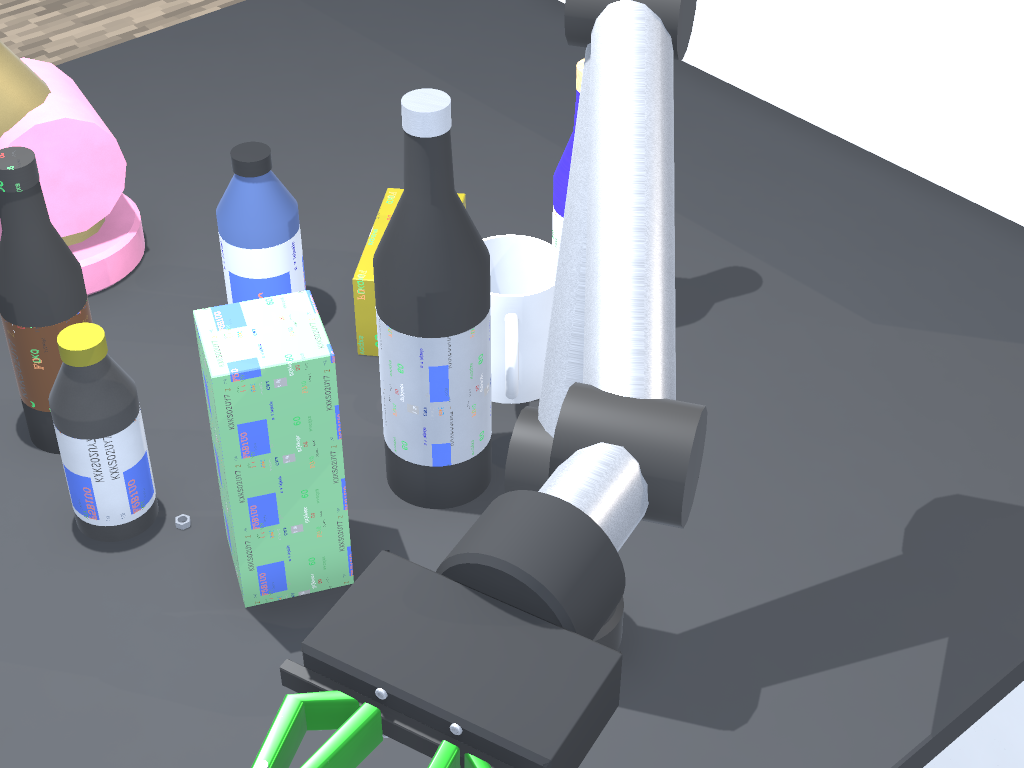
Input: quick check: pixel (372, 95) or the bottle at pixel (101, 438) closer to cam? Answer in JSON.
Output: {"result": "bottle at pixel (101, 438)"}
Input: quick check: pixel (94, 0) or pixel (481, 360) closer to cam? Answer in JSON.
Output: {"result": "pixel (481, 360)"}
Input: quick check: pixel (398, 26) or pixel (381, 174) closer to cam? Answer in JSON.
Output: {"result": "pixel (381, 174)"}
